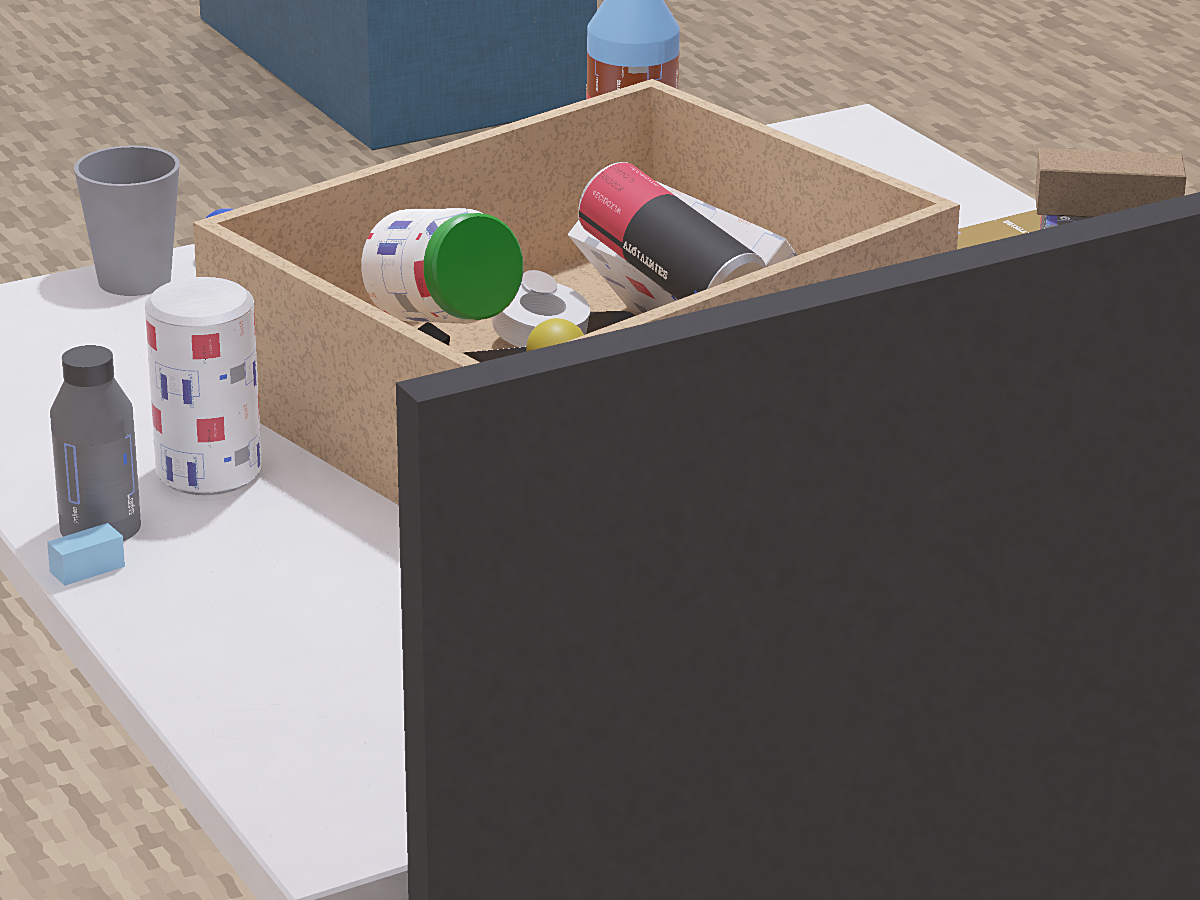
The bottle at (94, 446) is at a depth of 1.80 m.
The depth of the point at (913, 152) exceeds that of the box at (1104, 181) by 0.60 m.
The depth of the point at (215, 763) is 1.62 m.
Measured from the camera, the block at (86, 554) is 1.79 m away.
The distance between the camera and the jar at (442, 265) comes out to 1.91 m.
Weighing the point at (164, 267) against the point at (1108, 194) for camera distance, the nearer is the point at (1108, 194).
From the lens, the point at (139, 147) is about 2.16 m away.
